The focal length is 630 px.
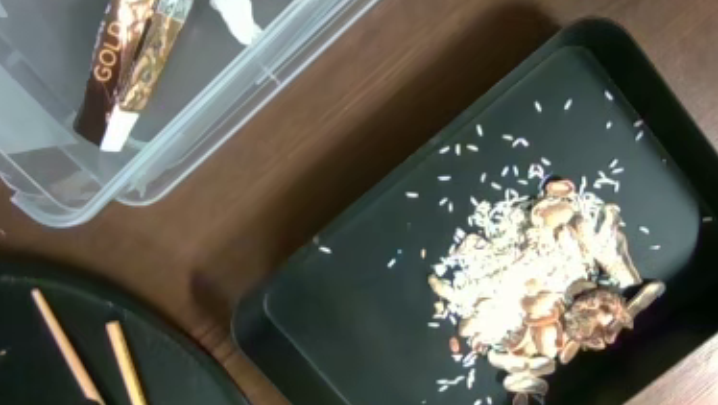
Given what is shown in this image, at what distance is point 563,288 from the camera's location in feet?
1.199

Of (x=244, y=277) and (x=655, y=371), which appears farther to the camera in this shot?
(x=244, y=277)

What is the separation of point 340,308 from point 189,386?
0.356ft

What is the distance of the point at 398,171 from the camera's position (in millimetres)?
362

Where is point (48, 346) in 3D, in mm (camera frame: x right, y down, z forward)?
(-193, 90, 403)

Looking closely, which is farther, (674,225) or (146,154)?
(674,225)

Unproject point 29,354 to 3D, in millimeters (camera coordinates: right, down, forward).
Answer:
(-206, 95, 405)

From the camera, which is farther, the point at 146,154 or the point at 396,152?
the point at 396,152

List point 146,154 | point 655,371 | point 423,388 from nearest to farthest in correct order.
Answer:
point 146,154 → point 655,371 → point 423,388

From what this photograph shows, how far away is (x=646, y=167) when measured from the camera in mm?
359

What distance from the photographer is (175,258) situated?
393 mm

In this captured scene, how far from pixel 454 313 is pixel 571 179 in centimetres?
10.8

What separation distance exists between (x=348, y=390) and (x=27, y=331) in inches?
8.01

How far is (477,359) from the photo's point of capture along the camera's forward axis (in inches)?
15.05

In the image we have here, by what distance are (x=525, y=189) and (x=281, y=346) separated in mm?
178

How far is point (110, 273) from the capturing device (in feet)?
1.304

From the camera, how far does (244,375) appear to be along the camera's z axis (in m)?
0.399

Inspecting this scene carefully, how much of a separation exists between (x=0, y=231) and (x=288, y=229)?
17.9 centimetres

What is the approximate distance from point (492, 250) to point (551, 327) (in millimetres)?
59

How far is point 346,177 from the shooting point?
0.378m

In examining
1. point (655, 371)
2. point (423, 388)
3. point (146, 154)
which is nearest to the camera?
point (146, 154)

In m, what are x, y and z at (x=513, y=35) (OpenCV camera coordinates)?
(0.091, -0.098, 0.359)

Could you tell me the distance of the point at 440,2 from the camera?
360mm
